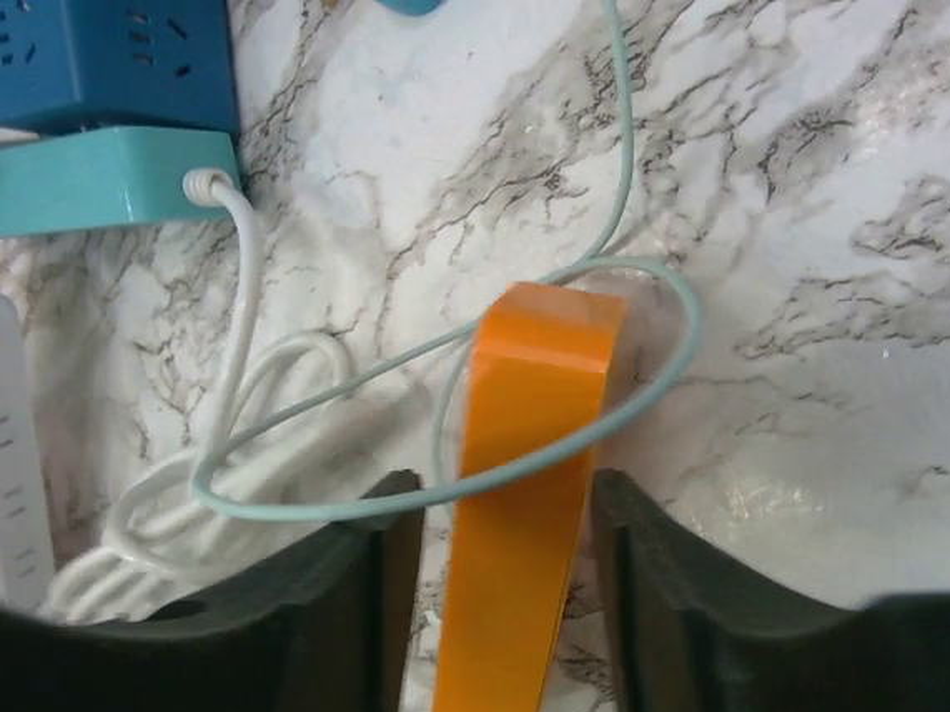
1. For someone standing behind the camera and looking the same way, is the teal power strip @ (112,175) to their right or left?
left
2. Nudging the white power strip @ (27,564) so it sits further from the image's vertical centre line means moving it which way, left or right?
left
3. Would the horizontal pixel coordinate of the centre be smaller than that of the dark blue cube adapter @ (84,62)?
no
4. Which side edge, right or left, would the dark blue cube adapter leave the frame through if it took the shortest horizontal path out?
left
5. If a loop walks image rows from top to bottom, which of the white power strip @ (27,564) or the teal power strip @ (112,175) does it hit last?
the white power strip
